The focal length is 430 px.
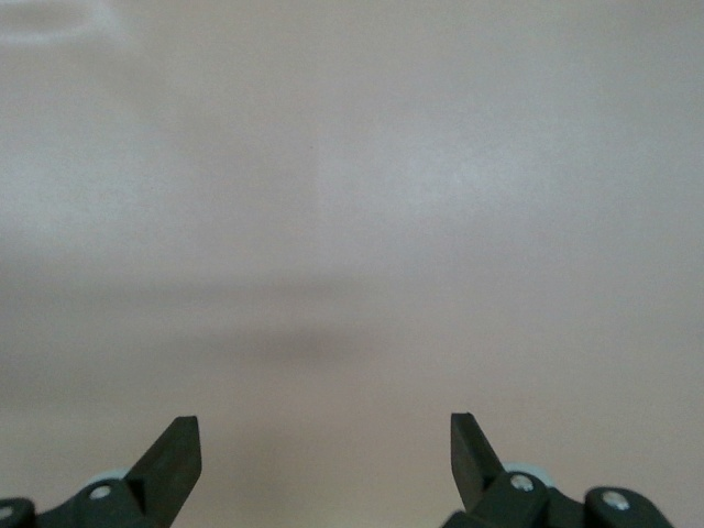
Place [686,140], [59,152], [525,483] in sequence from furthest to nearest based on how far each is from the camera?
1. [59,152]
2. [686,140]
3. [525,483]

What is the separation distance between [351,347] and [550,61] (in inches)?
19.47

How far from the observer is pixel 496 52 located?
588 millimetres

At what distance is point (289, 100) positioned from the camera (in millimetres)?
616

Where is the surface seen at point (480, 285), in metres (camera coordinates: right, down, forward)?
(0.183, 0.029, 0.620)

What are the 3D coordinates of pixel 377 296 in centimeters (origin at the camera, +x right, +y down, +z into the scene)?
(3.4, 4.6, 63.4)

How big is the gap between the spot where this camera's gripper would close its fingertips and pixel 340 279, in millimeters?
474

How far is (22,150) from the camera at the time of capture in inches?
25.82

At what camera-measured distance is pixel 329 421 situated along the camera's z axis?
2.159 feet

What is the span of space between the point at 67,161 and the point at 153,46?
0.220 metres

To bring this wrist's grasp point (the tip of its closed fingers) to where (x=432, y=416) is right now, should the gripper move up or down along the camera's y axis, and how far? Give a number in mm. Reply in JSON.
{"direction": "down", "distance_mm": 169}

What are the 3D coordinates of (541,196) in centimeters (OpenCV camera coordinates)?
(26.5, -9.9, 60.2)

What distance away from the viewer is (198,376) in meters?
0.667

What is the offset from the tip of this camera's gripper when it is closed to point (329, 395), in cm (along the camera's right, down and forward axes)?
(-2.8, 14.0, 49.0)

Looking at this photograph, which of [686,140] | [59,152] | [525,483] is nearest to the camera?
[525,483]

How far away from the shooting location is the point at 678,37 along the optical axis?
22.36 inches

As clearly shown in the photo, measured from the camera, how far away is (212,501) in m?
0.686

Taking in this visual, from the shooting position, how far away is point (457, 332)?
629 mm

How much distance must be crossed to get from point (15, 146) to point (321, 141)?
0.481m

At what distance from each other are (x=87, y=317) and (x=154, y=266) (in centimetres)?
14.3

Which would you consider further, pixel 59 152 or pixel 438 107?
pixel 59 152

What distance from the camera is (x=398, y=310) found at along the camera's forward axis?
0.633 m

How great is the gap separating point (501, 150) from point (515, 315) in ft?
0.781

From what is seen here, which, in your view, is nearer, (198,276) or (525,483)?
(525,483)

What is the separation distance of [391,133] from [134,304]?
1.552ft

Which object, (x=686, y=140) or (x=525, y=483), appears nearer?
(x=525, y=483)

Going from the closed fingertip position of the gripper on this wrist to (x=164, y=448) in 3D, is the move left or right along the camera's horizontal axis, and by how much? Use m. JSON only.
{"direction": "left", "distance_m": 0.048}
